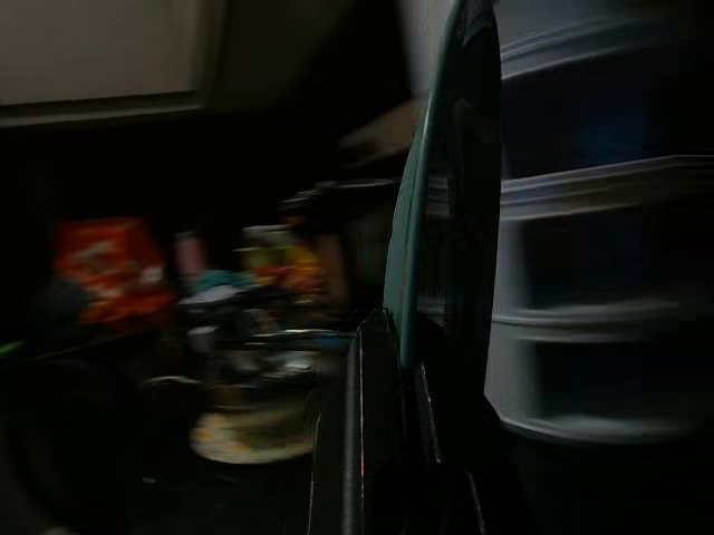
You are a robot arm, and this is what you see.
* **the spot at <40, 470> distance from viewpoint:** 816 millimeters.
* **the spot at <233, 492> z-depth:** 381 millimeters.
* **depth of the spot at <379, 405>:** 72 millimeters.
